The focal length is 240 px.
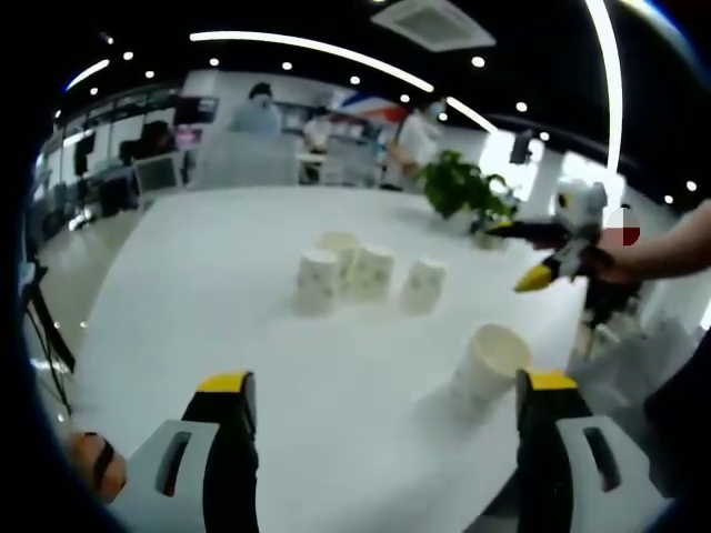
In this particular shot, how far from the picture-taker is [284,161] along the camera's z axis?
978 mm

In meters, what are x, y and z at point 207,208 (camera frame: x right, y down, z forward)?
(-0.568, -0.212, 0.605)

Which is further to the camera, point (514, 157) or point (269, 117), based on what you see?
point (514, 157)

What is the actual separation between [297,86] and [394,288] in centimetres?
514.3

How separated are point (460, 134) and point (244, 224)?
6062 mm

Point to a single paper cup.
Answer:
(488, 361)

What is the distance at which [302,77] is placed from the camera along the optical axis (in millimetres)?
3405

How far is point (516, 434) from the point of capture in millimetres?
202

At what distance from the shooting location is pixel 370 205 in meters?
0.967

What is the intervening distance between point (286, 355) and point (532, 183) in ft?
17.937

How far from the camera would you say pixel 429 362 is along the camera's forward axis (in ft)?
0.968

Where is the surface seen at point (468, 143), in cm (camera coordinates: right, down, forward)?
(217.6, -317.7, 492.4)

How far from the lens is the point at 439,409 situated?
0.232m

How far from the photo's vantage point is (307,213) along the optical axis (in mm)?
707

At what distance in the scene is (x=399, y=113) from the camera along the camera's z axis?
192.77 inches

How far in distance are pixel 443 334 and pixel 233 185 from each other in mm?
1037

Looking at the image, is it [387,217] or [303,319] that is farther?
[387,217]

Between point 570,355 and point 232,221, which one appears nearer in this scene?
point 570,355

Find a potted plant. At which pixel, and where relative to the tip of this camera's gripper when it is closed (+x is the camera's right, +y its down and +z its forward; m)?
[461,190], offset (0.279, -0.329, 0.612)
